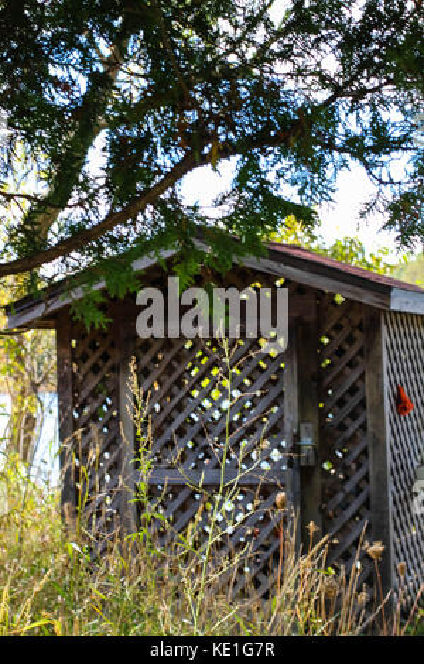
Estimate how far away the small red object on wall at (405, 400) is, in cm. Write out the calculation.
Opposite edges: (401, 385), (403, 416)
Physical size: about 21.0 cm
Size in the image = sqrt((403 - 401)^2 + (416 - 385)^2) = 31 px
Focal length: about 810 px
Distance from the camera = focal length * physical size / size in the image = 810 * 21.0 / 31 = 548.7 cm
